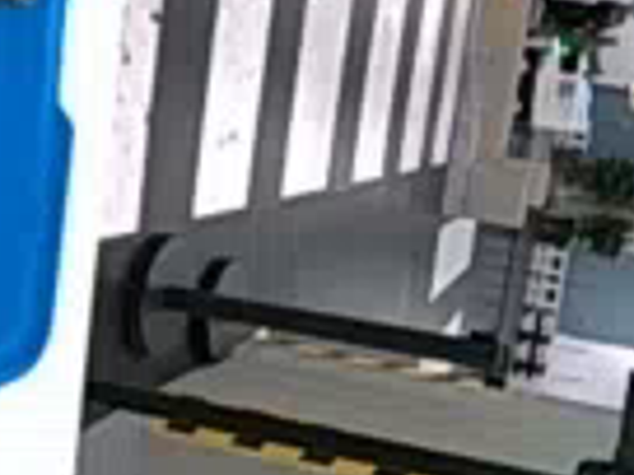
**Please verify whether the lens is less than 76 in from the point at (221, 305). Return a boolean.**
false

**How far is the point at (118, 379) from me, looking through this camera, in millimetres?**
approximately 2534 mm

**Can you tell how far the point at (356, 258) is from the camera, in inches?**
approximately 185.2 in

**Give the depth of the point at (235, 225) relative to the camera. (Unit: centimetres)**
approximately 310.5 cm

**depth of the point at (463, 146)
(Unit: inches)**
approximately 280.8 in

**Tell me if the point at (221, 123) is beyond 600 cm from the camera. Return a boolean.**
false

